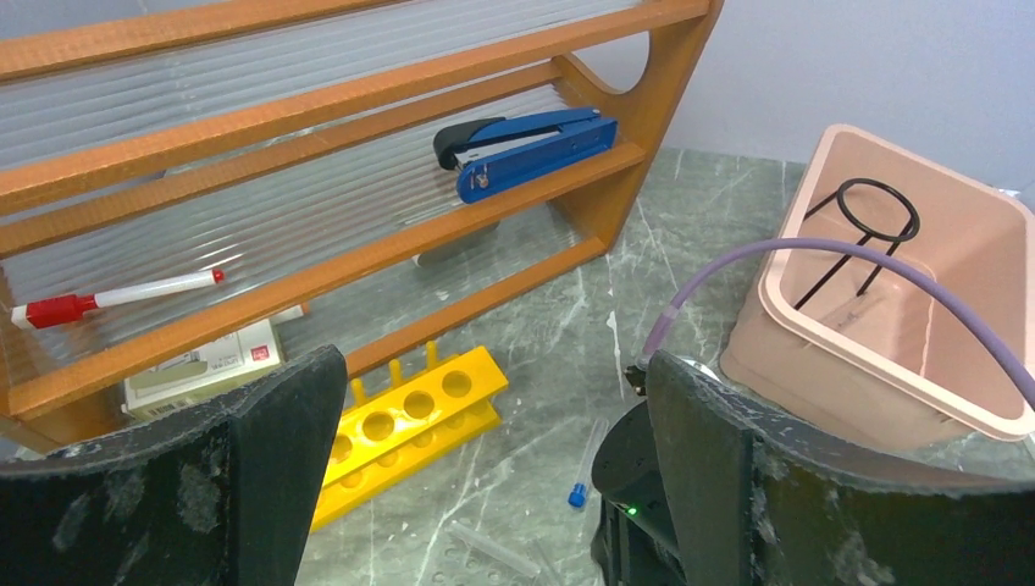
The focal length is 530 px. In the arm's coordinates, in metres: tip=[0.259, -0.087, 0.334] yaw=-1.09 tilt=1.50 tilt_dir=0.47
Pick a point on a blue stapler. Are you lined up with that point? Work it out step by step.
Blue stapler: at (527, 143)
Spot straight below the gripper: (448, 551)
Error right in the picture ~ 0.032 m
Error up in the picture ~ 0.263 m
Picture right, in the arm's axes = (cos(yaw), sin(yaw)) = (cos(-1.09), sin(-1.09)) = (0.462, -0.887)
Picture up, in the arm's axes = (-sin(yaw), cos(yaw)) = (0.887, 0.462)
Move = error right * picture right + error up * picture up = 0.032 * (0.462, -0.887) + 0.263 * (0.887, 0.462) = (0.248, 0.093) m
Goal = tip + move = (0.259, -0.087) + (0.248, 0.093) = (0.507, 0.006) m
Length of the move = sqrt(0.248**2 + 0.093**2) = 0.265 m
Lined up (within 0.02 m)? 0.265 >= 0.02, so no
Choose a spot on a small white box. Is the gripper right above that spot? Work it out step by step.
Small white box: at (203, 361)
Spot straight below the gripper: (448, 551)
Error right in the picture ~ -0.208 m
Error up in the picture ~ 0.122 m
Picture right, in the arm's axes = (cos(yaw), sin(yaw)) = (cos(-1.09), sin(-1.09)) = (0.462, -0.887)
Picture up, in the arm's axes = (-sin(yaw), cos(yaw)) = (0.887, 0.462)
Move = error right * picture right + error up * picture up = -0.208 * (0.462, -0.887) + 0.122 * (0.887, 0.462) = (0.012, 0.241) m
Goal = tip + move = (0.259, -0.087) + (0.012, 0.241) = (0.271, 0.154) m
Length of the move = sqrt(0.012**2 + 0.241**2) = 0.241 m
Lined up (within 0.02 m)? 0.241 >= 0.02, so no
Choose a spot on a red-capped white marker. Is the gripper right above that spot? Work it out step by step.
Red-capped white marker: at (116, 297)
Spot straight below the gripper: (448, 551)
Error right in the picture ~ -0.222 m
Error up in the picture ~ 0.111 m
Picture right, in the arm's axes = (cos(yaw), sin(yaw)) = (cos(-1.09), sin(-1.09)) = (0.462, -0.887)
Picture up, in the arm's axes = (-sin(yaw), cos(yaw)) = (0.887, 0.462)
Move = error right * picture right + error up * picture up = -0.222 * (0.462, -0.887) + 0.111 * (0.887, 0.462) = (-0.004, 0.248) m
Goal = tip + move = (0.259, -0.087) + (-0.004, 0.248) = (0.255, 0.161) m
Length of the move = sqrt((-0.004)**2 + 0.248**2) = 0.248 m
Lined up (within 0.02 m)? 0.248 >= 0.02, so no
